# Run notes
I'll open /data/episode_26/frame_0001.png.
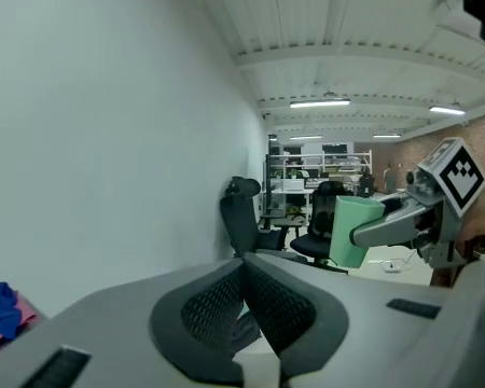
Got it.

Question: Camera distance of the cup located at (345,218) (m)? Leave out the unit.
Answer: 0.17

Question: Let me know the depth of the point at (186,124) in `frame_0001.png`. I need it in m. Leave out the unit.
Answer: 1.02

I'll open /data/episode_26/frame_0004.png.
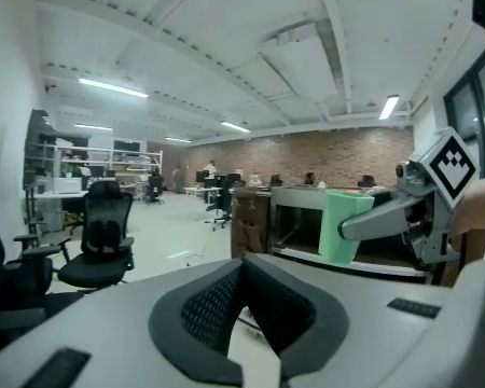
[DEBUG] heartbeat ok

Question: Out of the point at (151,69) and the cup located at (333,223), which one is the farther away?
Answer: point at (151,69)

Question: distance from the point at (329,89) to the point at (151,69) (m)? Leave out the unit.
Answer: 2.99

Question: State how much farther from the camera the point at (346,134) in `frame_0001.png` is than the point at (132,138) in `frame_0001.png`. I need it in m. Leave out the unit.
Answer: 3.62

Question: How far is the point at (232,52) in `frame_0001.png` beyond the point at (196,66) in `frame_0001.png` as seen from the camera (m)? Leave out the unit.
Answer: 0.69

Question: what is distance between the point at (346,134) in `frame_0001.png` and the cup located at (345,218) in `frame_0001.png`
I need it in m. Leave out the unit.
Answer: 5.42

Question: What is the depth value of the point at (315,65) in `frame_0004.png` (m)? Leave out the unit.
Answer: 1.61

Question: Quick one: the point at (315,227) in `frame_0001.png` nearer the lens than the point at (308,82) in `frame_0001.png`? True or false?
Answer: True.

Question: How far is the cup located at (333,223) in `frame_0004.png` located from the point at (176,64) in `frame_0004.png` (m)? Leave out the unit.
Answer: 2.98

